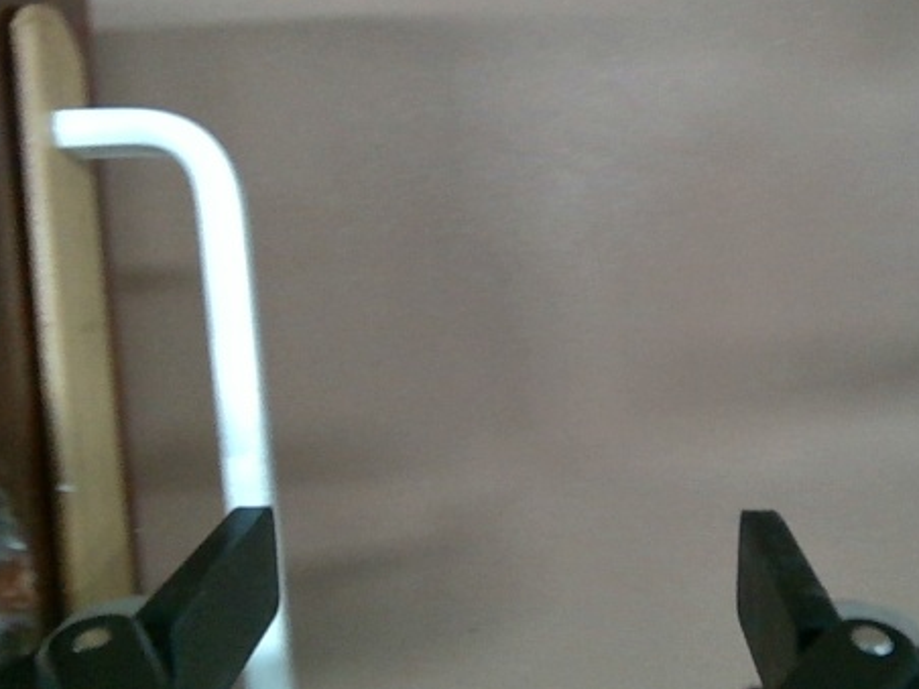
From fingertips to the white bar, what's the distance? about 120 millimeters
